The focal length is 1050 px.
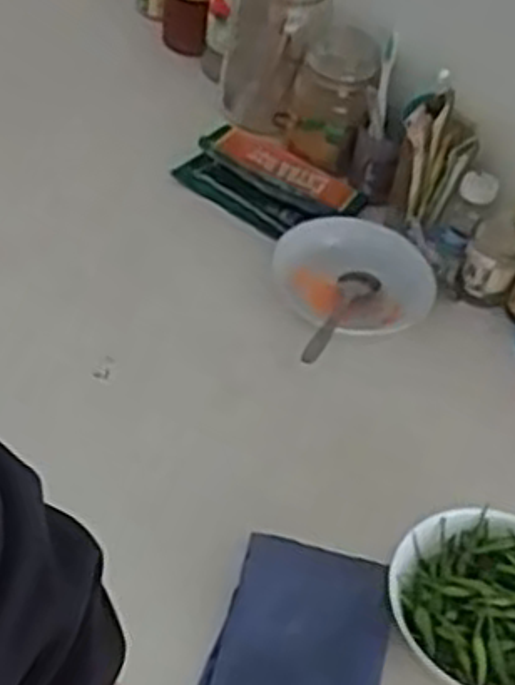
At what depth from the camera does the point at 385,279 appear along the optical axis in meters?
0.972

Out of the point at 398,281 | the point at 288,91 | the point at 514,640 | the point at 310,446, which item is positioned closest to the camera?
the point at 514,640

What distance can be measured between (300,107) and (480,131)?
0.617 ft

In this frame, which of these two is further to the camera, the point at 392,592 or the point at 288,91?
the point at 288,91

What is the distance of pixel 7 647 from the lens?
34.3 centimetres

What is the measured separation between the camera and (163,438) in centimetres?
85.6

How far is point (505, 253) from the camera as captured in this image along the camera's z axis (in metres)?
0.953

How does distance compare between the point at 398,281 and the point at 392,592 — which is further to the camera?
the point at 398,281

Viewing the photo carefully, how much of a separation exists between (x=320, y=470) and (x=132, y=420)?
158mm

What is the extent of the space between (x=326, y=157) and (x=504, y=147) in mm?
182

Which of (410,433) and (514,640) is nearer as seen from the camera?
(514,640)

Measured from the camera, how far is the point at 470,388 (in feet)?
3.111

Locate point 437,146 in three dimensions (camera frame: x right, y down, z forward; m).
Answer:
(0.157, -0.174, 0.983)

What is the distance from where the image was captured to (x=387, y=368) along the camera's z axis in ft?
3.109

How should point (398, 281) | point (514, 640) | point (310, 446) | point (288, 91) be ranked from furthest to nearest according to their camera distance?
point (288, 91) → point (398, 281) → point (310, 446) → point (514, 640)

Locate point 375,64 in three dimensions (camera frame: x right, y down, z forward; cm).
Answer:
(10.4, -25.3, 100.5)

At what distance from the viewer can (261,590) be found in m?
0.731

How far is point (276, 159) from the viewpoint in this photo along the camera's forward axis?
1.080m

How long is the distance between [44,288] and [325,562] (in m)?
0.340

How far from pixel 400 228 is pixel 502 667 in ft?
1.405

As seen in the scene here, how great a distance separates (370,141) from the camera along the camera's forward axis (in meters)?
1.022

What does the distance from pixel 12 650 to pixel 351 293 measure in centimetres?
65.5

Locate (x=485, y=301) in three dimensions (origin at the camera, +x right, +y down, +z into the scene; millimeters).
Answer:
(204, -35, 995)
